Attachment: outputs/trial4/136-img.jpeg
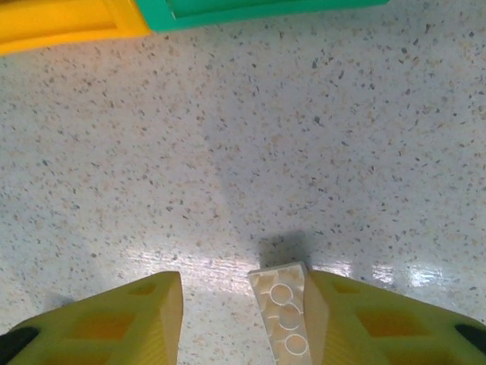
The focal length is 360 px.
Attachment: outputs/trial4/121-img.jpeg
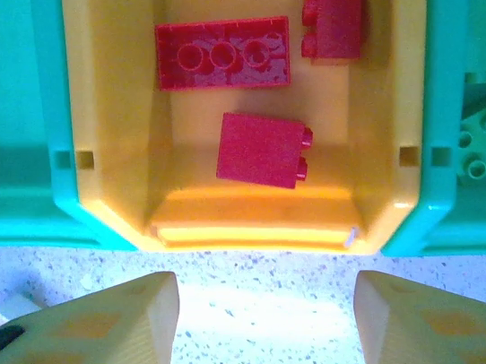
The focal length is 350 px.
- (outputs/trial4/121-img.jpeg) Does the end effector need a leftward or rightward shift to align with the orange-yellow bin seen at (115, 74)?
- left
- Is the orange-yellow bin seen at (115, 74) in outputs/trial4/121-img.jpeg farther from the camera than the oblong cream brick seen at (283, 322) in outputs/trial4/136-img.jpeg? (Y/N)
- N
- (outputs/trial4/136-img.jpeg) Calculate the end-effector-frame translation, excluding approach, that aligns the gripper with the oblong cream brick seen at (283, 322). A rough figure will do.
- 0.03 m right, 0.11 m down
